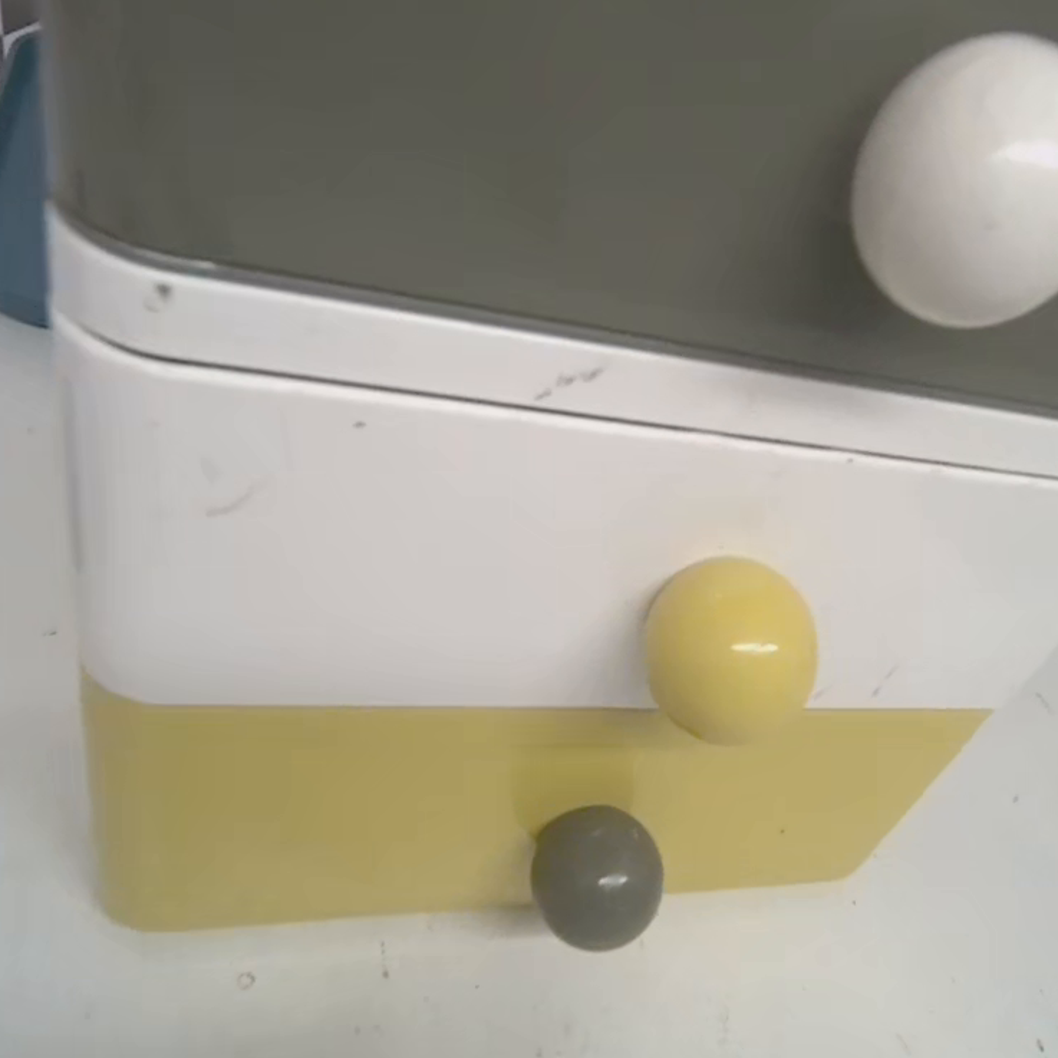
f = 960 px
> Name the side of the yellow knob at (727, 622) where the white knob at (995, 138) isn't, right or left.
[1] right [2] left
[2]
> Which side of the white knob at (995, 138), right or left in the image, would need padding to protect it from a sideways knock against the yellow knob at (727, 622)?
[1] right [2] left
[2]
